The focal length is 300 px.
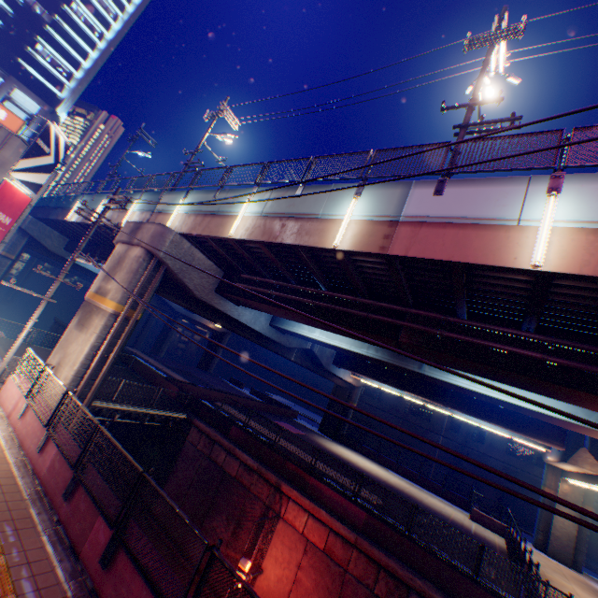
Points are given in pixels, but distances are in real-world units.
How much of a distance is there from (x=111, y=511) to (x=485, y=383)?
8120 mm

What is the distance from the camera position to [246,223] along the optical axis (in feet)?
40.1

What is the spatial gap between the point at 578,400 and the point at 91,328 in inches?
716

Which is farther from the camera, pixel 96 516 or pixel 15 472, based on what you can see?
pixel 15 472

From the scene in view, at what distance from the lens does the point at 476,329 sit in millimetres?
9633

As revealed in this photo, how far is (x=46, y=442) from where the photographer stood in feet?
28.6

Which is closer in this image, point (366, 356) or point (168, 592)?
point (168, 592)

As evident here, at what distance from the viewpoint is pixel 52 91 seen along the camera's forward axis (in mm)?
39406

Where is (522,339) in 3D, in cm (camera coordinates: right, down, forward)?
(668, 121, 892)

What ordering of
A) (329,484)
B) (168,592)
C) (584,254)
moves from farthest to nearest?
(329,484) > (584,254) > (168,592)

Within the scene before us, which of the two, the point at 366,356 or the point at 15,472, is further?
the point at 366,356

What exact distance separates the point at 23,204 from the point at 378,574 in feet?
95.8

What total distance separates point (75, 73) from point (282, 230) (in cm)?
5086

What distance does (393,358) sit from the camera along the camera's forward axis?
15.9 meters

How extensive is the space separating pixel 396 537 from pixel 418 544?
2.74 feet

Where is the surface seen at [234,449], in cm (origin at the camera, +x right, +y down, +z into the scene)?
(-374, 882, 1747)

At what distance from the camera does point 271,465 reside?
16391 millimetres

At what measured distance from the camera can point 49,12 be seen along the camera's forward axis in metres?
37.8

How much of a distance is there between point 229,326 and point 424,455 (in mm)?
18470

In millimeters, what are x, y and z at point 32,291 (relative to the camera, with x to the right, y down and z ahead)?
(-10908, -287, 12227)

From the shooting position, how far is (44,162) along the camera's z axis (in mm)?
20281

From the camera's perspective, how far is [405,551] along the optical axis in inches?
479

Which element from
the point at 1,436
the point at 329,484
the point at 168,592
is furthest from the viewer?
the point at 329,484
